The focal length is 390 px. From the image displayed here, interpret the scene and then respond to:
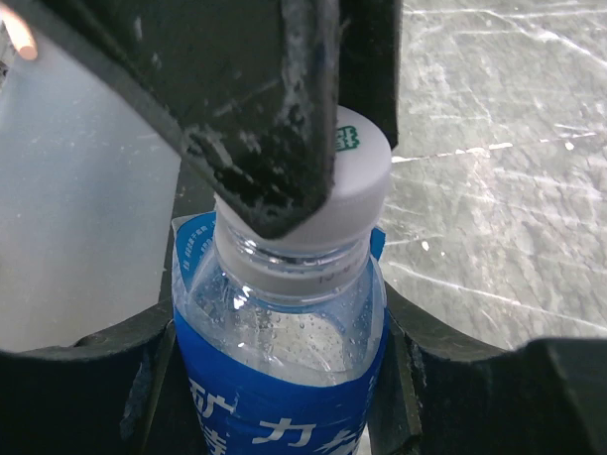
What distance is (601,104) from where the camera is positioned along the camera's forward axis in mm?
318

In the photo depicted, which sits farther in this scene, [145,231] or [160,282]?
[145,231]

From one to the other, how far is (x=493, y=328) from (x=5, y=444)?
298 millimetres

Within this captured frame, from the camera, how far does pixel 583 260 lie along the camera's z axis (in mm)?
279

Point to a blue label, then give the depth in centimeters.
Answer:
(280,404), 7.6 centimeters

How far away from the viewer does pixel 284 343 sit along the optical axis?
7.5cm

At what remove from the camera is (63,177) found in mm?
495

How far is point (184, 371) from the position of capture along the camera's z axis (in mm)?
90

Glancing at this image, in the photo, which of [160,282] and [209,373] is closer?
[209,373]

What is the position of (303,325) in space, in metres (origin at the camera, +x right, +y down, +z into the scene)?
(0.000, 0.019, 0.077)

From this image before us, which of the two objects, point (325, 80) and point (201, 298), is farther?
point (201, 298)

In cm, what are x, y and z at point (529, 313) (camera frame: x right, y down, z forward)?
(16.3, 6.2, 27.8)

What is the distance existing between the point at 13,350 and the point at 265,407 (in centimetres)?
46.2

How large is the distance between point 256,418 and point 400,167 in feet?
1.01

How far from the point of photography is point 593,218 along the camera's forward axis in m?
0.29

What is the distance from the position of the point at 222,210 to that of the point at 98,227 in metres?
0.44

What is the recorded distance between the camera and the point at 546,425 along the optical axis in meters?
0.03

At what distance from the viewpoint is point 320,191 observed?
5.1 centimetres
